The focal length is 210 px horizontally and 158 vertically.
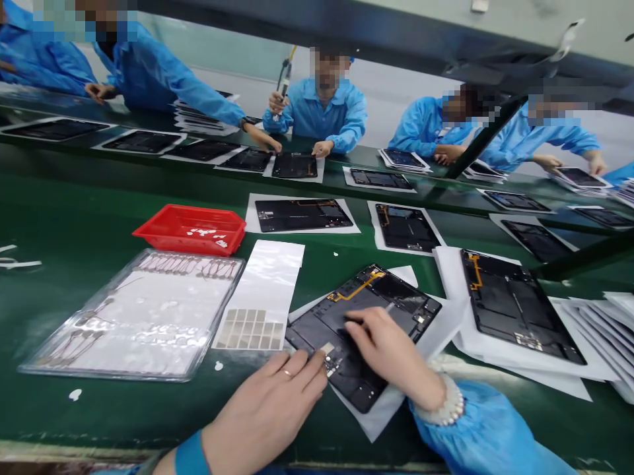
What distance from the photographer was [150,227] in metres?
0.353

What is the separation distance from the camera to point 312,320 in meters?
0.322

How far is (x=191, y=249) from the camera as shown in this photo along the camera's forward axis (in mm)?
361

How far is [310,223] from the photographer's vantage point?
0.525m

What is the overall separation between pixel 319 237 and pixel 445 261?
28.7 centimetres

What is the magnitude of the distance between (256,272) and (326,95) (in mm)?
1136

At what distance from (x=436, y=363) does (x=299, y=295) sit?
0.245m

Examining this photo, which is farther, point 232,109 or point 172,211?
point 232,109

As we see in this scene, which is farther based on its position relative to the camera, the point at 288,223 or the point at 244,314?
the point at 288,223

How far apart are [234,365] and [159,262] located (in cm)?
24.4

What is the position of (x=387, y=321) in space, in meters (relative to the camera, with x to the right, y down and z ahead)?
(0.094, 0.148, 0.268)

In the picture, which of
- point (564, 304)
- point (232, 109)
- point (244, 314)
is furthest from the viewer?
point (232, 109)

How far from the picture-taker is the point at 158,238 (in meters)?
0.347

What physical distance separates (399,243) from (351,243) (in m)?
0.131

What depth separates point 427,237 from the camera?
55.6 cm

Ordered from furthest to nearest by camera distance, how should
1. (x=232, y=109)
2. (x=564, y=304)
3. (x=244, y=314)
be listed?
(x=232, y=109) > (x=564, y=304) > (x=244, y=314)

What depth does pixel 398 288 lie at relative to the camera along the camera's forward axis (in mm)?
382

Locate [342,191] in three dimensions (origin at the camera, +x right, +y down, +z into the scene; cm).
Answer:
(9.1, -21.8, 72.5)

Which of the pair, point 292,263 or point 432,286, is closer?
point 292,263

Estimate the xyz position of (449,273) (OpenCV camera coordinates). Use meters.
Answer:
(0.272, 0.099, 0.412)

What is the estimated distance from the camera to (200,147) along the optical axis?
0.787 meters

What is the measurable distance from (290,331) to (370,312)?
0.408ft

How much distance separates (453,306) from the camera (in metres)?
0.352
